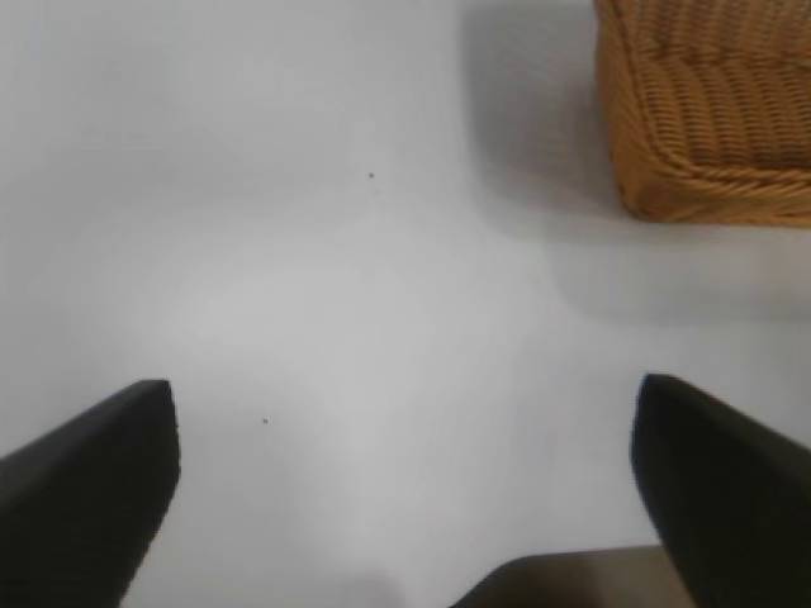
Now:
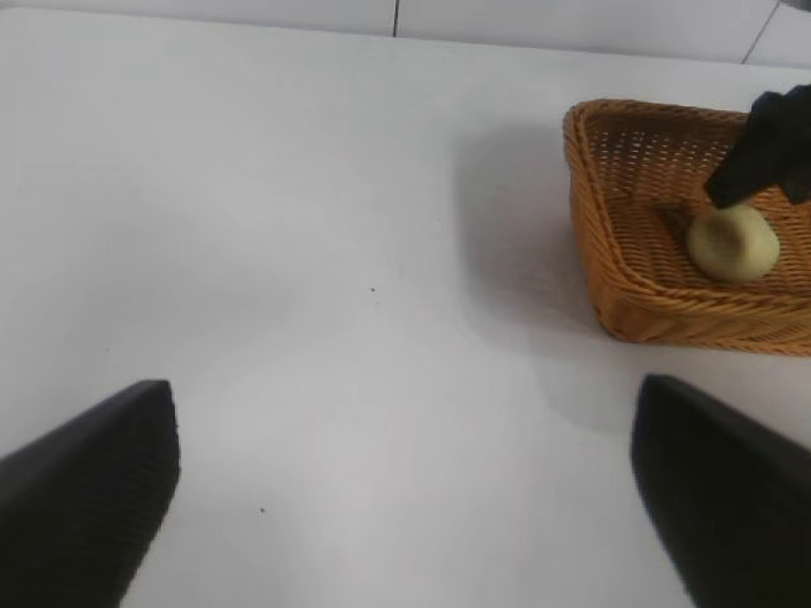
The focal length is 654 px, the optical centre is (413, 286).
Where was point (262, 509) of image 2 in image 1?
[265, 420]
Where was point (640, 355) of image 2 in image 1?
[664, 235]
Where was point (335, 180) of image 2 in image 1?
[322, 38]
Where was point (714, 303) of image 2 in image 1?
[757, 184]
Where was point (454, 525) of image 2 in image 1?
[464, 427]
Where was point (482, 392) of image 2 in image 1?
[492, 284]
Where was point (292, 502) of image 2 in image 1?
[294, 409]
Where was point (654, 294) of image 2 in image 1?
[690, 177]
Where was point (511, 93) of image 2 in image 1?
out of view
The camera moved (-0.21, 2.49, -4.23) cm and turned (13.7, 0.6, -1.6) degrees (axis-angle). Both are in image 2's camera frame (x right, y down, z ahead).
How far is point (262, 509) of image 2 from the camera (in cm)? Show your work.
Match in image 1: (265, 420)
Lens distortion: small
Without the rotation = (265, 420) rotated by (-13.7, -0.6, 1.6) degrees = (239, 591)
Disparity in y = 591 - 509 = 82 px
Pixels from centre = 591 - 286 = 305 px
Depth = (focal length * move down - pixels from centre * move ahead) / disparity = (654 * 2.49 - 305 * (-4.23)) / 82 = (1628.46 - (-1290.15)) / 82 = 2918.61 / 82 = 35.6 cm
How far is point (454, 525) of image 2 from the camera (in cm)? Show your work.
Match in image 1: (464, 427)
Lens distortion: small
Without the rotation = (464, 427) rotated by (-13.7, -0.6, 1.6) degrees = (455, 604)
Disparity in y = 604 - 525 = 79 px
Pixels from centre = 604 - 286 = 318 px
Depth = (focal length * move down - pixels from centre * move ahead) / disparity = (654 * 2.49 - 318 * (-4.23)) / 79 = (1628.46 - (-1345.14)) / 79 = 2973.6 / 79 = 37.6 cm
